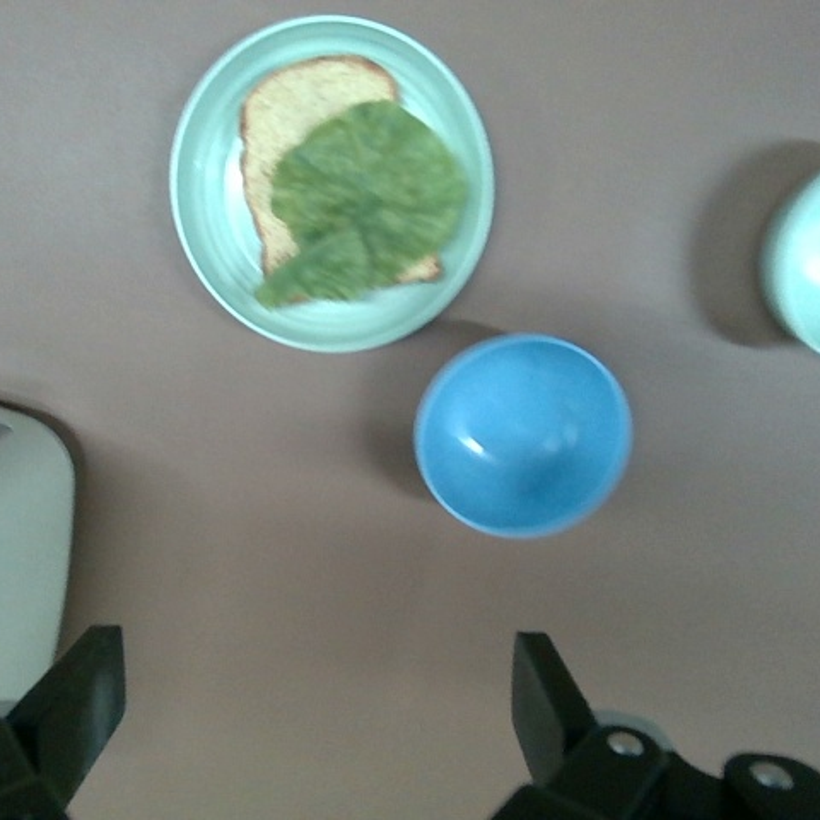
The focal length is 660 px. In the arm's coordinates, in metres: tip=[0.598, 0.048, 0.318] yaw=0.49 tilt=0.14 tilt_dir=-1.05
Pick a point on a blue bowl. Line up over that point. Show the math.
Blue bowl: at (523, 434)
Going straight down, the gripper lands at: (343, 402)
Gap right in the picture: about 0.126 m
Gap up in the picture: about -0.024 m
Picture right, in the arm's axes = (cos(yaw), sin(yaw)) = (cos(0.49), sin(0.49)) = (0.882, 0.471)
Picture up, in the arm's axes = (-sin(yaw), cos(yaw)) = (-0.471, 0.882)
Move = gap right * picture right + gap up * picture up = 0.126 * (0.882, 0.471) + (-0.024) * (-0.471, 0.882) = (0.122, 0.038) m
Target = tip + move = (0.598, 0.048) + (0.122, 0.038) = (0.720, 0.086) m
Distance to move = sqrt(0.122^2 + 0.038^2) = 0.128 m
Lined up before the move (within 0.02 m)? 0.128 >= 0.02, so no
